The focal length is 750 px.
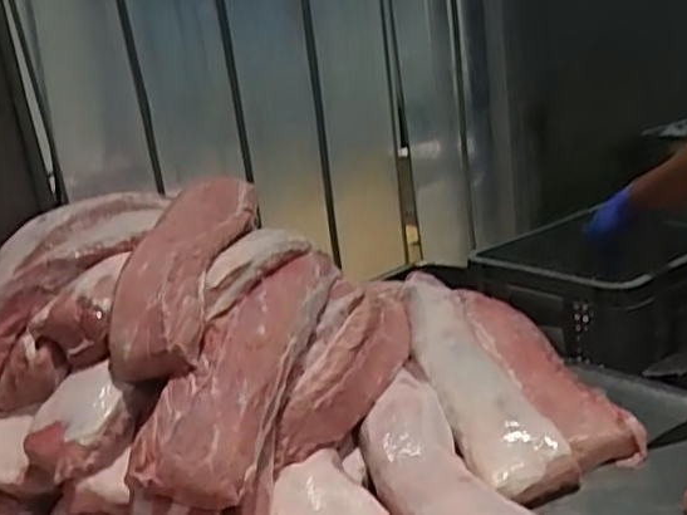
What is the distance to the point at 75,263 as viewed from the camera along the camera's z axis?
3.341 feet

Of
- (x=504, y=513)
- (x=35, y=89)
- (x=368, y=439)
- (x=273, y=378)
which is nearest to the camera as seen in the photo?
(x=504, y=513)

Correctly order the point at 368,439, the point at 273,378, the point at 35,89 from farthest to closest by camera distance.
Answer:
the point at 35,89, the point at 368,439, the point at 273,378

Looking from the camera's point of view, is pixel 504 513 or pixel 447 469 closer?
pixel 504 513

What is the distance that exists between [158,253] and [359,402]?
0.342 metres

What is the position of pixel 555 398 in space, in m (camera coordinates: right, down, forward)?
(0.311, 0.208, 1.110)

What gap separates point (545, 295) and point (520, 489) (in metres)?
0.488

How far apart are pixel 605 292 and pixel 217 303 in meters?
0.672

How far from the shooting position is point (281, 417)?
95.2cm

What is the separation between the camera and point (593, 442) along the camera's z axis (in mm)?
1027

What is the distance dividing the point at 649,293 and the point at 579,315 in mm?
117

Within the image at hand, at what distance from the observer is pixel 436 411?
1025mm

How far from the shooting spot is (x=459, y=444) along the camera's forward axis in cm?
103.8

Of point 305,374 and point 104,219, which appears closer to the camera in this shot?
point 305,374

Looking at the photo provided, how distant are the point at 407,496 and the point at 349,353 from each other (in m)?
0.214

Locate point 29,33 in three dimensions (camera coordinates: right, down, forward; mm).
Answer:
(-772, -551, 1804)

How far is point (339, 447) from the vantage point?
3.417 ft

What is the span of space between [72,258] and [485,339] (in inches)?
25.49

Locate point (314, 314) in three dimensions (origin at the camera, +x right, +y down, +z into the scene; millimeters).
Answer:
(-41, 80, 1049)

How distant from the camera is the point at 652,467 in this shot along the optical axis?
997 mm

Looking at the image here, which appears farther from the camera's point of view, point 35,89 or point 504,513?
point 35,89

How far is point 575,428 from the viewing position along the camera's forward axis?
1043 mm

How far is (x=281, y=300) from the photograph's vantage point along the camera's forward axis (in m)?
1.028
